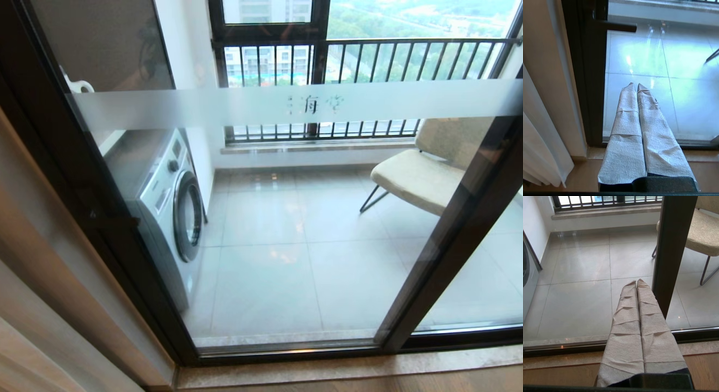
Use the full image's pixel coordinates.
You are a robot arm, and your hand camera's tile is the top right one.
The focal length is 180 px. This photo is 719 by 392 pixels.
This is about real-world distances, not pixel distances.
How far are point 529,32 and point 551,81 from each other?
0.478 feet

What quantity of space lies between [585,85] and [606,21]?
252 millimetres

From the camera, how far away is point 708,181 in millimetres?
1165

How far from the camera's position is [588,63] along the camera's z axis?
52.8cm

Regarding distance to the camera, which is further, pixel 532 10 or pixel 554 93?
pixel 554 93

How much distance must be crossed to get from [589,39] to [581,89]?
0.669ft

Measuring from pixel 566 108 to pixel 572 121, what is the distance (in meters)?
0.086

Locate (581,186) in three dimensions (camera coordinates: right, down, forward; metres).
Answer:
(-0.233, 0.527, 1.048)

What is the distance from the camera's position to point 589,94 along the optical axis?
654mm

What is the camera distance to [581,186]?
3.437 feet

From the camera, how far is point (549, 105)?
554mm

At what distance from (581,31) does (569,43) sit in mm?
46

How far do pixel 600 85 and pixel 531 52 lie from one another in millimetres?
266

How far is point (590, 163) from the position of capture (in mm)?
1129

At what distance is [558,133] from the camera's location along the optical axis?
71.5 centimetres

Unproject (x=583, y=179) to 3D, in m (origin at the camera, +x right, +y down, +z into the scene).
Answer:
(-0.224, 0.497, 1.071)

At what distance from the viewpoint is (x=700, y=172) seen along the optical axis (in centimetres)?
119.2

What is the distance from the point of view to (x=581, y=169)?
1104 millimetres

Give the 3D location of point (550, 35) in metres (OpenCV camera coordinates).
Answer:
(-0.140, -0.124, 0.359)
